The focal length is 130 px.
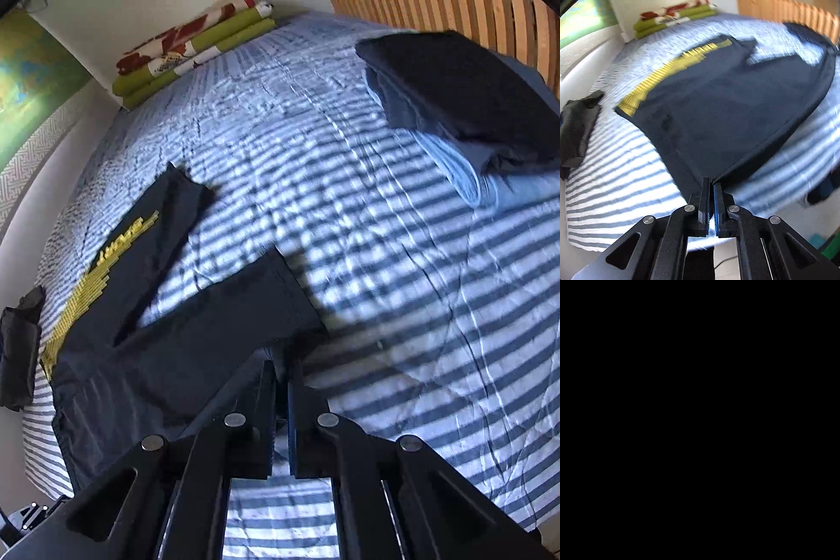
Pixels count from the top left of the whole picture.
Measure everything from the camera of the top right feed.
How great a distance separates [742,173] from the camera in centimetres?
14.8

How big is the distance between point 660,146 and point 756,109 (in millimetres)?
172

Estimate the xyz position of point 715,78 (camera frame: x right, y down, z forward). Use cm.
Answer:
(3.1, -13.7, 27.3)

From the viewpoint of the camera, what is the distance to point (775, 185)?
0.467 ft

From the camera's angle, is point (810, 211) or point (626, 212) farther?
point (810, 211)

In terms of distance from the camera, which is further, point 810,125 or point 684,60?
point 684,60

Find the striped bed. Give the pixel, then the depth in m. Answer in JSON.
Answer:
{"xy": [609, 172], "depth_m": 0.216}

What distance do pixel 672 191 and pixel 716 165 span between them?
7.2cm

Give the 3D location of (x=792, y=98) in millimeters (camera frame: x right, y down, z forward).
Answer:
(176, -83, 204)

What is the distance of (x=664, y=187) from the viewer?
17.8 centimetres

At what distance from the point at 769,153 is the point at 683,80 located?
251mm

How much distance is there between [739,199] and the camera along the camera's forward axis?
146mm

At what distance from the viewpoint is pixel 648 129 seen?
0.773ft

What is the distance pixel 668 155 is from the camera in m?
0.20

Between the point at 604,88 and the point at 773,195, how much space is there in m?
0.67

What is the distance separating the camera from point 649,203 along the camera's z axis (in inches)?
6.70

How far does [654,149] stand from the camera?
0.21 metres

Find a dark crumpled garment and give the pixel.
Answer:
[574, 131]

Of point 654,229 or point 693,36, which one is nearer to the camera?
point 654,229
